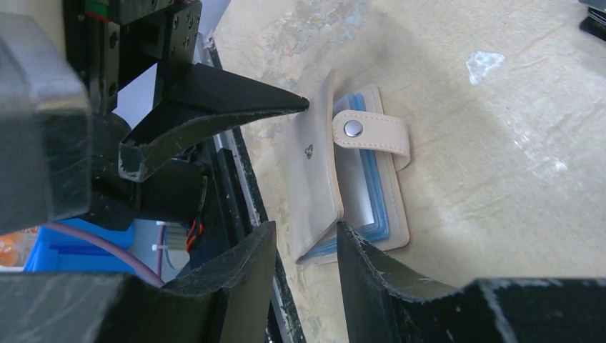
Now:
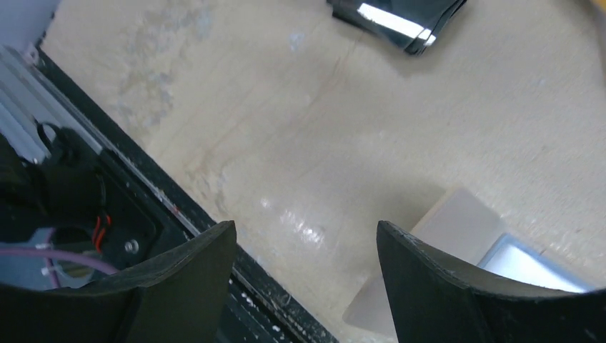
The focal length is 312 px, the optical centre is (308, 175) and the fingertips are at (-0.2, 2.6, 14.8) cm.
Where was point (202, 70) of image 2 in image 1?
[333, 84]
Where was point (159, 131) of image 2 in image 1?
[270, 148]
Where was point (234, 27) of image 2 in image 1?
[389, 32]
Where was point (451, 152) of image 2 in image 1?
out of view
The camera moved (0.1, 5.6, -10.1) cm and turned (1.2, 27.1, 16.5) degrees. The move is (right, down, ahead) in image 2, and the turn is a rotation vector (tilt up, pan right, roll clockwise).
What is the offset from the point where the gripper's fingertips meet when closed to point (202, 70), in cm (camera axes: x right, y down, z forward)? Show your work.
Same point in image 1: (333, 84)
Lens distortion: small
Without the rotation = (333, 84) rotated by (-1.2, -27.1, -16.5) degrees = (151, 102)
Shift in x = 151 − 202 = -51 px
Pixels from centre = 151 − 308 = -157 px
Depth = (focal length × move right − pixels from centre × move ahead) / shift = (312 × 0.1 − (-157) × (-10.1)) / (-51) = (31.2 − 1585.7) / (-51) = -1554.5 / (-51) = 30.5 cm
Right of the camera = (x − centre x) × depth / focal length = (202 − 308) × 30.5 / 312 = -10.4 cm
Down from the camera = (y − centre y) × depth / focal length = (70 − 175) × 30.5 / 312 = -10.3 cm
Offset = (right, down, depth) − fingertips = (-10.4, -10.3, 30.5) − (-0.2, 2.6, 14.8) = (-10.2, -12.9, 15.7) cm
Is that point where the fingertips would close? no
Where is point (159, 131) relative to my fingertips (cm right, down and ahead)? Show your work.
Same point in image 1: (270, 148)
Lens distortion: small
Without the rotation = (270, 148) rotated by (-1.2, -27.1, -16.5) degrees = (93, 188)
Shift in x = 93 − 159 = -66 px
Pixels from centre = 93 − 308 = -215 px
Depth = (focal length × move right − pixels from centre × move ahead) / shift = (312 × 0.1 − (-215) × (-10.1)) / (-66) = (31.2 − 2171.5) / (-66) = -2140.3 / (-66) = 32.4 cm
Right of the camera = (x − centre x) × depth / focal length = (159 − 308) × 32.4 / 312 = -15.5 cm
Down from the camera = (y − centre y) × depth / focal length = (131 − 175) × 32.4 / 312 = -4.6 cm
Offset = (right, down, depth) − fingertips = (-15.5, -4.6, 32.4) − (-0.2, 2.6, 14.8) = (-15.3, -7.2, 17.6) cm
Is that point where the fingertips would close? no
